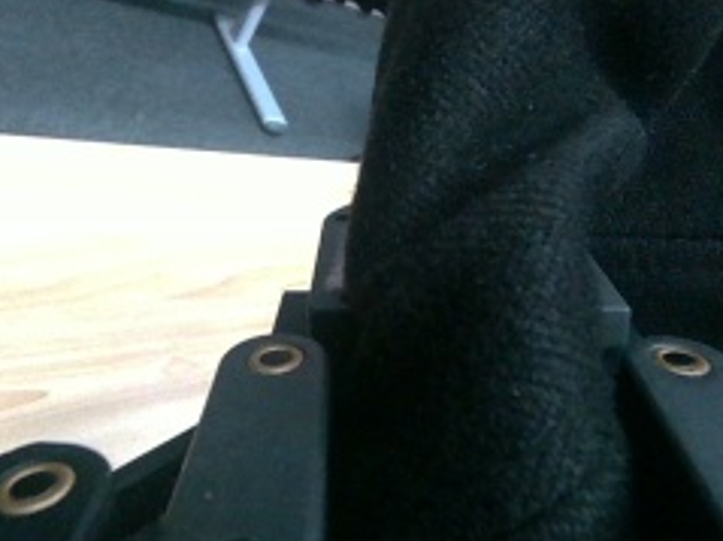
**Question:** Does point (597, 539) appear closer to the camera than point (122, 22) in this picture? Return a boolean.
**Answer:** True

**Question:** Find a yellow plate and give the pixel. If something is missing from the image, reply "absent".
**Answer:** absent

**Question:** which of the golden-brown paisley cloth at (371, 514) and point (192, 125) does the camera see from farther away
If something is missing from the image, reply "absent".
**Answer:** absent

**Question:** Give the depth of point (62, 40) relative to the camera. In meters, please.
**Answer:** Roughly 1.491 metres from the viewpoint.

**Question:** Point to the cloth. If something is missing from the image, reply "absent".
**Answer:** (494, 327)

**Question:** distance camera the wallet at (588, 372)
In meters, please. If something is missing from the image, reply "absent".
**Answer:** absent

